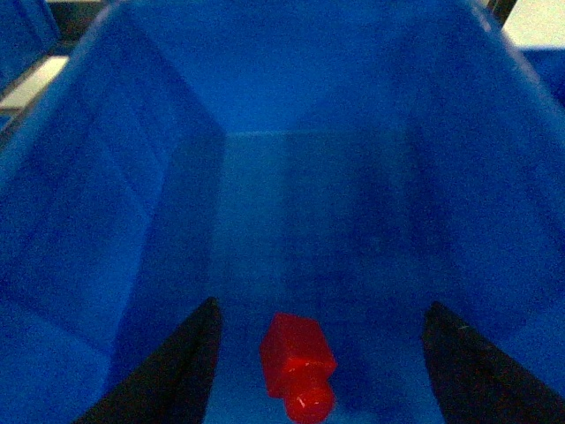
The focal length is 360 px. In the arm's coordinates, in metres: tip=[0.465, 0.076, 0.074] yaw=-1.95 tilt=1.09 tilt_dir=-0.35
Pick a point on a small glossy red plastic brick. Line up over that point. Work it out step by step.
Small glossy red plastic brick: pixel (297, 366)
Spot straight below the gripper: (314, 376)
Error right in the picture: about -0.010 m
Error up in the picture: about 0.006 m
Picture right, in the arm's axes = (cos(yaw), sin(yaw)) = (cos(-1.95), sin(-1.95)) = (-0.370, -0.929)
Picture up, in the arm's axes = (-sin(yaw), cos(yaw)) = (0.929, -0.370)
Move = error right * picture right + error up * picture up = -0.010 * (-0.370, -0.929) + 0.006 * (0.929, -0.370) = (0.009, 0.007) m
Goal = tip + move = (0.465, 0.076) + (0.009, 0.007) = (0.474, 0.083) m
Distance to move = sqrt(0.009^2 + 0.007^2) = 0.011 m
Lined up to begin with (within 0.02 m)? 0.011 < 0.02, so yes
